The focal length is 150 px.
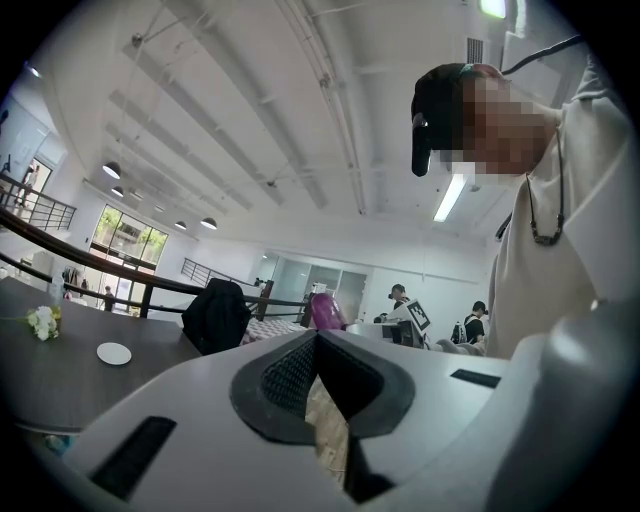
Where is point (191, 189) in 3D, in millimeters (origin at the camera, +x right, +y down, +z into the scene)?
(-4342, -2281, 4065)

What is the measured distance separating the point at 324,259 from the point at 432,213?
2708 millimetres

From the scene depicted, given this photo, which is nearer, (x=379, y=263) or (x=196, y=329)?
(x=196, y=329)

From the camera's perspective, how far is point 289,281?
18.034 feet

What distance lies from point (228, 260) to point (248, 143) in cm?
394.4

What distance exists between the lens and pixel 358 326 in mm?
186

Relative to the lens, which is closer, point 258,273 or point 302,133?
point 302,133

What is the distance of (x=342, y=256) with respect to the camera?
356.6 cm

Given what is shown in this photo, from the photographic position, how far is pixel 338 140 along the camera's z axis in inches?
74.09

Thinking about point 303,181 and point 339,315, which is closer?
point 339,315

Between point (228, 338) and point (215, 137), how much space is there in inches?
146.73

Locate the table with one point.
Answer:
[60, 375]

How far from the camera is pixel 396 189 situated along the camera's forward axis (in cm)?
257.6

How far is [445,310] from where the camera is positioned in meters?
2.319

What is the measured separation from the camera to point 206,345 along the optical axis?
2.690ft

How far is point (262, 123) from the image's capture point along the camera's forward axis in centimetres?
185.9

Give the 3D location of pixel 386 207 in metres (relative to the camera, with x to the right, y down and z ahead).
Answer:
(1.543, -1.089, 3.156)

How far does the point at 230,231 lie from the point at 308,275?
3.601 metres

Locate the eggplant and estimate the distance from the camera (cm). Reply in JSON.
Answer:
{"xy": [322, 311], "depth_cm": 21.3}
